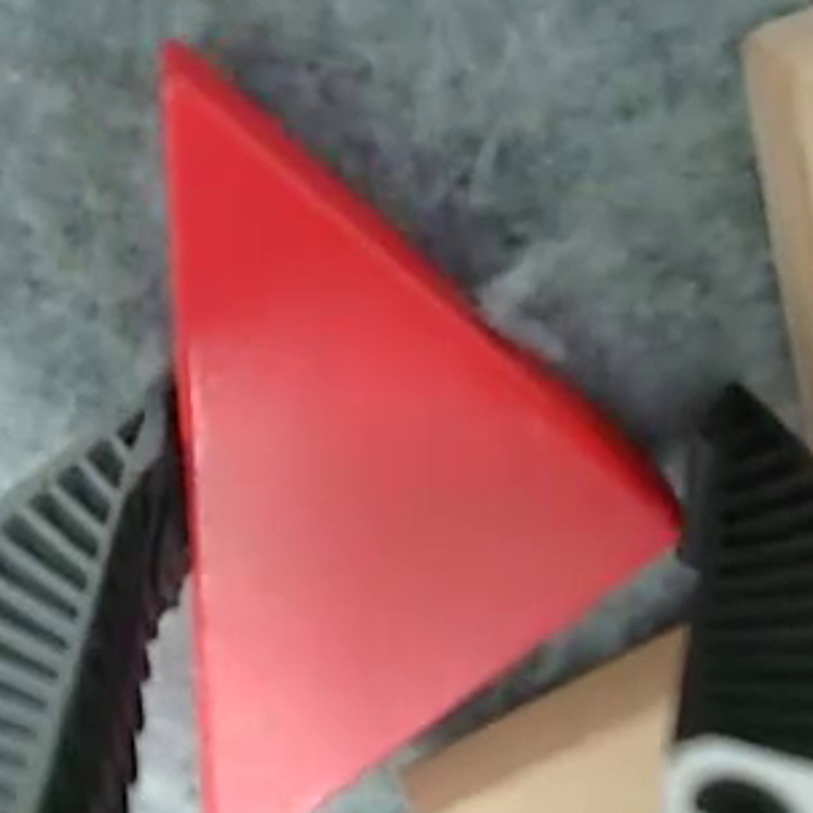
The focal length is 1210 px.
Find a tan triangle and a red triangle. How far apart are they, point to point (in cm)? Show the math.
Tan triangle: at (570, 763), depth: about 13.5 cm
Red triangle: at (414, 508), depth: about 10.9 cm
Offset across the image: about 3.8 cm
Depth offset = 13.5 - 10.9 = 2.6 cm
Distance = sqrt(offset across the image^2 + depth offset^2) = sqrt(3.8^2 + 2.6^2) = 4.6 cm
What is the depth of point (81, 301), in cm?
11.4
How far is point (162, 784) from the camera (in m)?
0.15
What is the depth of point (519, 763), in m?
0.14
